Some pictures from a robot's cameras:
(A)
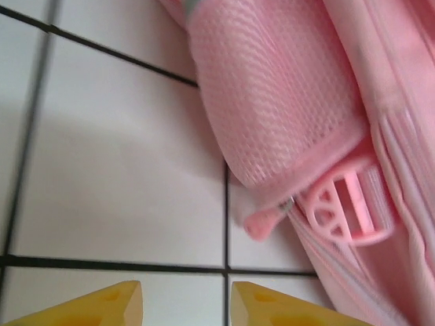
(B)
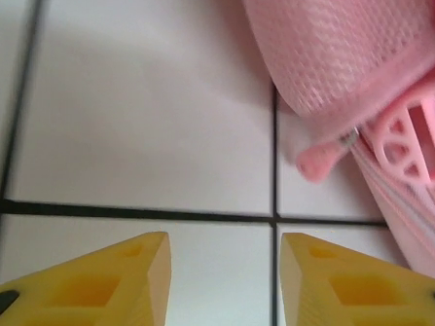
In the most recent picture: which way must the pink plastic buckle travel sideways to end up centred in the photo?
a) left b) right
a
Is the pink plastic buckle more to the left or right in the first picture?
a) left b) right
b
